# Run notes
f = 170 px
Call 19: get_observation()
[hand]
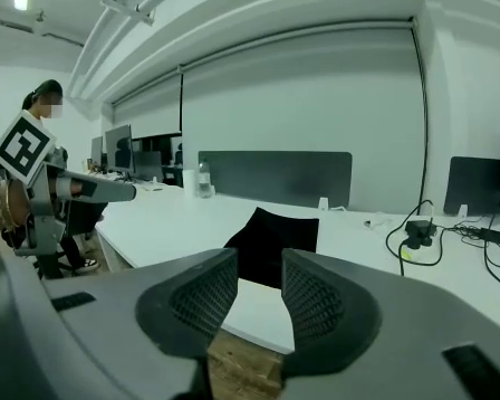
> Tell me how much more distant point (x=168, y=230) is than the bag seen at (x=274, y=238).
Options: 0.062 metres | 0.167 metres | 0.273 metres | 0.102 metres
0.102 metres
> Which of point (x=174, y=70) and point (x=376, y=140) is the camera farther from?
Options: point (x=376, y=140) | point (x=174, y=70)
point (x=174, y=70)
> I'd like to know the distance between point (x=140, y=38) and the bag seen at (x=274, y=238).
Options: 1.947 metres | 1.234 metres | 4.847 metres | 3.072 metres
1.947 metres
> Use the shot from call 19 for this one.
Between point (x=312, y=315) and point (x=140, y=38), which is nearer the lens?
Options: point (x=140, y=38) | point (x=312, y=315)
point (x=312, y=315)
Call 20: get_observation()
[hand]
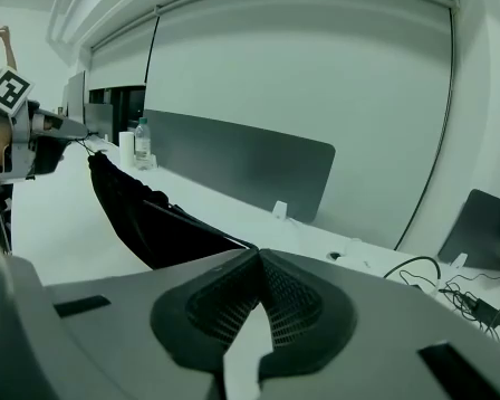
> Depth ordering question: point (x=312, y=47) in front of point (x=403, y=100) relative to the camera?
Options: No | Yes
No
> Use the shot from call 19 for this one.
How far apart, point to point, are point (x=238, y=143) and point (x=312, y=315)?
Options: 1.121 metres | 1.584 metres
1.121 metres
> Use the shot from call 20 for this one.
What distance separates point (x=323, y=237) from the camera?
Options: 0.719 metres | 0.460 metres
0.460 metres
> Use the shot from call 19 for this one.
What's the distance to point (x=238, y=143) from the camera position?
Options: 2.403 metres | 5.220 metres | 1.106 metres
1.106 metres
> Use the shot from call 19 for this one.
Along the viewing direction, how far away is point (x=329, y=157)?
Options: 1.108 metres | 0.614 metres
0.614 metres
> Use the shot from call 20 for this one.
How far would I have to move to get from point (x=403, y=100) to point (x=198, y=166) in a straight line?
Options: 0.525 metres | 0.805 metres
0.805 metres
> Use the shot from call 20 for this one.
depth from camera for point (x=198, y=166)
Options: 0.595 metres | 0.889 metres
0.595 metres
